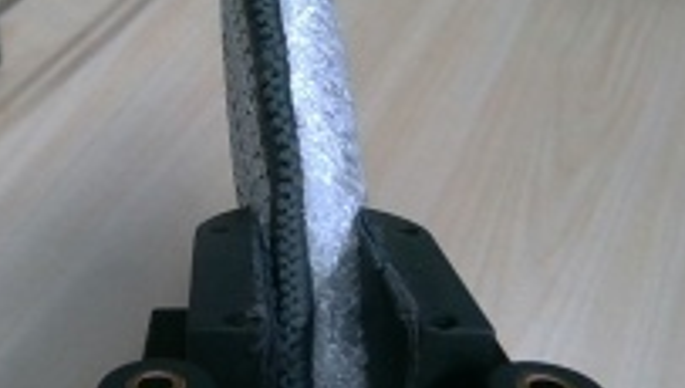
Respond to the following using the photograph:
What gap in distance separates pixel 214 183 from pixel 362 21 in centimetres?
10.3

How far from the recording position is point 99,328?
0.188 meters

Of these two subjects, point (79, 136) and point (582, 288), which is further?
point (582, 288)

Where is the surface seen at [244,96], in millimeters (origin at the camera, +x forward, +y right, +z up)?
(122, -17, 16)

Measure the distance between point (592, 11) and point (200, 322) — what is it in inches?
12.06

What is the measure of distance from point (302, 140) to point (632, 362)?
17.0 centimetres

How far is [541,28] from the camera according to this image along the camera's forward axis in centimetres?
32.4

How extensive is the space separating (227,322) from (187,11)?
0.207 m

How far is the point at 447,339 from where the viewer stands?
0.257 ft

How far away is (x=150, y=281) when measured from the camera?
0.200 meters

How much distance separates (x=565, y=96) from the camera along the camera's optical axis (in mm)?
303

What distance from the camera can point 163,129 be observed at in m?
0.231

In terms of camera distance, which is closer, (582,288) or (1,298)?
(1,298)

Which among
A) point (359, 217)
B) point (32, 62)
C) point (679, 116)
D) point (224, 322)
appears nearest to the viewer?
point (224, 322)

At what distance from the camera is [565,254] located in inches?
10.05

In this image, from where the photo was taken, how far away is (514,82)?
0.298 m

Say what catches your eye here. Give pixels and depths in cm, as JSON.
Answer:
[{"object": "insole", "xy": [291, 89], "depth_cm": 11.3}]

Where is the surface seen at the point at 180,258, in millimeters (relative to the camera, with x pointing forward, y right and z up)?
(207, -47, -18)
